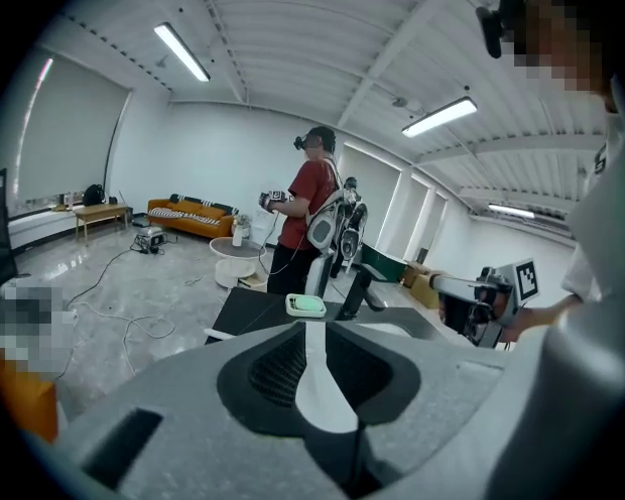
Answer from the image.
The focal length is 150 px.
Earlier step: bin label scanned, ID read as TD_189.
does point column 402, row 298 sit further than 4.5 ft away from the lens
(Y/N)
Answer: Y
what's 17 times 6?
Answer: 17 times 6 is 102.
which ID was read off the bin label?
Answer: TD_189
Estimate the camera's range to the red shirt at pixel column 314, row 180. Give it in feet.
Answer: 2.5
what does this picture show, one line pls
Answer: A wide-angle view of a white room where a person in a headset and wearable rig stands near a dark surface, with part of another person at the right.
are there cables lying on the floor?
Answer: Yes, there are
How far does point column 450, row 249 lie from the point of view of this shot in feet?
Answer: 12.8
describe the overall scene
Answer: It's a fisheye view of a bright white room with a shiny grey floor, strip lights and pale window blinds. A person wearing a headset and a backpack-like rig stands in the middle, and another person is partly visible at the right edge. There's a sofa and a low wooden table along the far side, with cables running over the floor.
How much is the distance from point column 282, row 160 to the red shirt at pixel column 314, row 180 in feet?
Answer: 8.1
